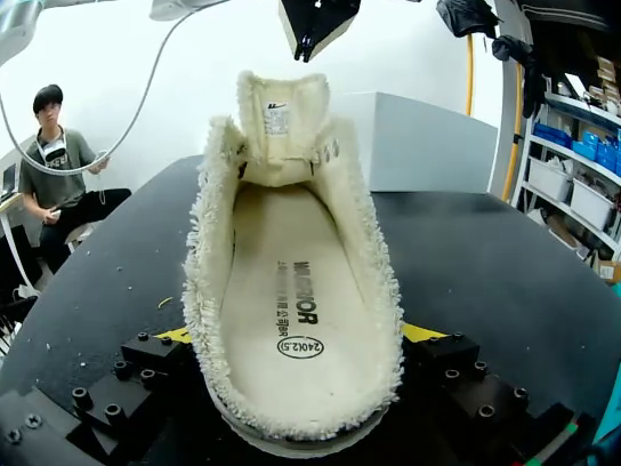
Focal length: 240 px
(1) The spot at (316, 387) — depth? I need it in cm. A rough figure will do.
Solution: ~7cm
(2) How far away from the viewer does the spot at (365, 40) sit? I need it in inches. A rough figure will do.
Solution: ~45in
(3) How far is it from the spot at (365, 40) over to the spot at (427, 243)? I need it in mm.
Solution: ~1588mm
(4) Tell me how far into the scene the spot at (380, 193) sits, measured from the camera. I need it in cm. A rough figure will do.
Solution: ~33cm
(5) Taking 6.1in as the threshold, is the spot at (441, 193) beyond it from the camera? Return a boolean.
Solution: True
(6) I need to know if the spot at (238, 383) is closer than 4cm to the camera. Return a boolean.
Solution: False
